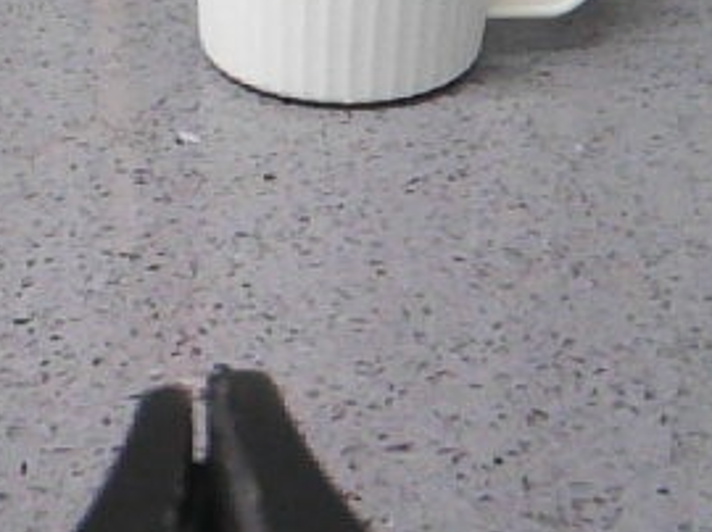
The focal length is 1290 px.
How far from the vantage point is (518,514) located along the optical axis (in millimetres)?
210

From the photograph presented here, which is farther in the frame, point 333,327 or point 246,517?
point 333,327

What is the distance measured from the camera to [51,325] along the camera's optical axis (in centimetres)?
24.3

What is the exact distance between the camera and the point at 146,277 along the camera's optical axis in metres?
0.258

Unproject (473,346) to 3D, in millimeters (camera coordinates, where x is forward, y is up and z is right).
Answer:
(245, -14, 21)

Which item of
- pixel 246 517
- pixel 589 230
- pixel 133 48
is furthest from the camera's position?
pixel 133 48

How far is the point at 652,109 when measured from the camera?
1.078ft

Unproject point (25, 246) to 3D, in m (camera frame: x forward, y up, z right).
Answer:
(0.264, 0.004, -0.069)

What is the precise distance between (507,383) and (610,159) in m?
0.089

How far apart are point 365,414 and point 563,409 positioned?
34mm

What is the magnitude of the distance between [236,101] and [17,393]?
12.0 centimetres

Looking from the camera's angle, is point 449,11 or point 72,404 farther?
point 449,11

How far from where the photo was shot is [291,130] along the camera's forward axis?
1.023 feet

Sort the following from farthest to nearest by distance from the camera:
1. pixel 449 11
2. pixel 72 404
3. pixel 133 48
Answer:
pixel 133 48, pixel 449 11, pixel 72 404

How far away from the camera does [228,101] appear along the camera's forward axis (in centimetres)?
32.4

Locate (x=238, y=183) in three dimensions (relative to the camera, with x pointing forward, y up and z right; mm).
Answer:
(290, 19, -26)

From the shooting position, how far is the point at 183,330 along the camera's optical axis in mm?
244

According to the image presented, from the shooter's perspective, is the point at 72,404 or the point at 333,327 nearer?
the point at 72,404

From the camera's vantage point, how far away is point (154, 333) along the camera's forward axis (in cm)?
24.3

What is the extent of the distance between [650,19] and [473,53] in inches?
2.77

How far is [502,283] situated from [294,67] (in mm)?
81

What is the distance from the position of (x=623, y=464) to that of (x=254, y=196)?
103 mm

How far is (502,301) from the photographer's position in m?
0.257
